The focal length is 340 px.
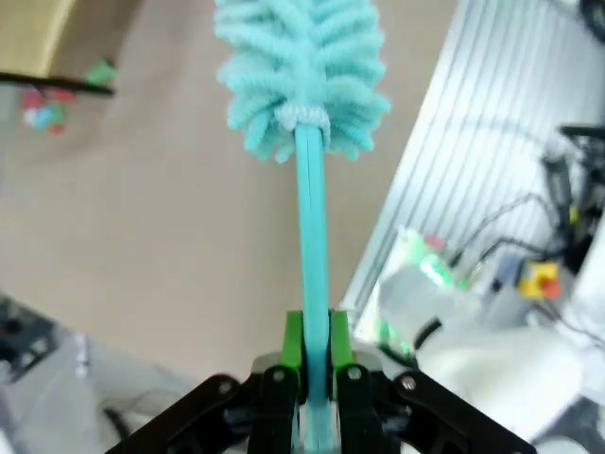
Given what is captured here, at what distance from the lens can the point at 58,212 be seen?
422 millimetres

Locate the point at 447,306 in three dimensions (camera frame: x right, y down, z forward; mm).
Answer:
(218, 114, 495)

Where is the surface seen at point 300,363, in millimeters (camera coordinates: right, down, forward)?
(-3, 45, 114)

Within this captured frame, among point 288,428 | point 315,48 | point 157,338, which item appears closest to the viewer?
point 288,428

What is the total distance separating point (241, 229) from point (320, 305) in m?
0.341

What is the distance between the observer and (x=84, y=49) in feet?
1.182

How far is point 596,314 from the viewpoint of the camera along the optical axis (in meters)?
0.530

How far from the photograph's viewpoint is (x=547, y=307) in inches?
24.76

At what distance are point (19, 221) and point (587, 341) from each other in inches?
45.85

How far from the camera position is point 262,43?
0.112m

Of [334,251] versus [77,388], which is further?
[77,388]

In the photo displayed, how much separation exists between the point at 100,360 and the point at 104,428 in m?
0.659

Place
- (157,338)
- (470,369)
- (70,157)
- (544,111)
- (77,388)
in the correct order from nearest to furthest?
(470,369) → (70,157) → (157,338) → (544,111) → (77,388)

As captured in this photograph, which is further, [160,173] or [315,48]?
[160,173]

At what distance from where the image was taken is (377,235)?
611mm

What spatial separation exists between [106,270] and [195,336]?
0.170m

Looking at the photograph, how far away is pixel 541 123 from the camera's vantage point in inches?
22.45

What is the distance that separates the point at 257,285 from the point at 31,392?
2.428 metres

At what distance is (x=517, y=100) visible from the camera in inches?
21.90

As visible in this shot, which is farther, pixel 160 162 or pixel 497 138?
pixel 497 138

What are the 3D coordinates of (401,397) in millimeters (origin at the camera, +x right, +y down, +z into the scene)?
(28, 50, 93)

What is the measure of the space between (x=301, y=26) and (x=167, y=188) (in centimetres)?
36.4

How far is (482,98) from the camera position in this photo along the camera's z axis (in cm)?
55.4
